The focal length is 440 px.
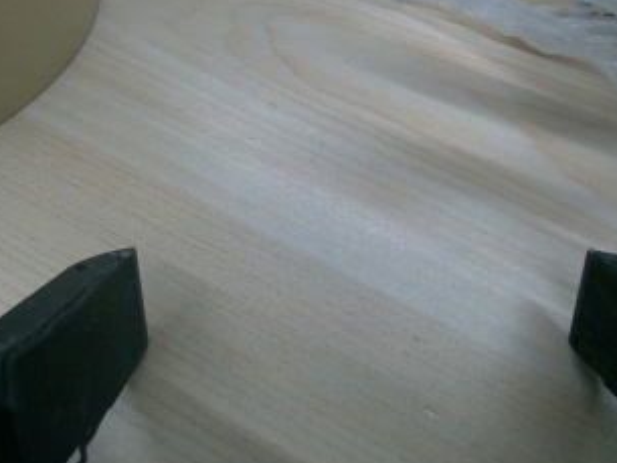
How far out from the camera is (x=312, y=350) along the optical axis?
9.6cm

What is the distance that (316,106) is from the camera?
0.421ft

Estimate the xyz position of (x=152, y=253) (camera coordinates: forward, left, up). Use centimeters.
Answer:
(10.8, 3.8, -0.5)

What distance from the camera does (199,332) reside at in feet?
0.323

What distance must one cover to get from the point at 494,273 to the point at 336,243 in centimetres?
3.8

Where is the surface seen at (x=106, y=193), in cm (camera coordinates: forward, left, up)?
(11.6, 5.3, 1.0)

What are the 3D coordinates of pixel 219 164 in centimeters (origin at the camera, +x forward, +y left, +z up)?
(11.9, 2.4, 1.8)

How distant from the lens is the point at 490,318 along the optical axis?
3.87 inches

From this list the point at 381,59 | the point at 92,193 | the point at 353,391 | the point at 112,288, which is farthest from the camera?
the point at 381,59

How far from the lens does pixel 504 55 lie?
0.447ft

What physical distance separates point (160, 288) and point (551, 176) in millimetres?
104

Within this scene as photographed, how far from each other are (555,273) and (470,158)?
0.037 m

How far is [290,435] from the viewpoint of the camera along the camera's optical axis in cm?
8.8

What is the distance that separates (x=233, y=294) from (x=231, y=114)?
5.5cm

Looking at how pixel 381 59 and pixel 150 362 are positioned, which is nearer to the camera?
pixel 150 362

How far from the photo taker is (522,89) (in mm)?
130

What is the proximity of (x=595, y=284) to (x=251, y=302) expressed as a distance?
0.227ft

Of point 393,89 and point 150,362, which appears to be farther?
point 393,89

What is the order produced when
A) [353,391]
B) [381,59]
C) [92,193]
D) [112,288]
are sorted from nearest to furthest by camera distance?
[112,288] < [353,391] < [92,193] < [381,59]

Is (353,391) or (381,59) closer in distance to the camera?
(353,391)

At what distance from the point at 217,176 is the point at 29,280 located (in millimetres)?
51

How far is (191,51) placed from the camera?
0.140m

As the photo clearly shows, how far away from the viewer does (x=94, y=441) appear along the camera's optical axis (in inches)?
3.48
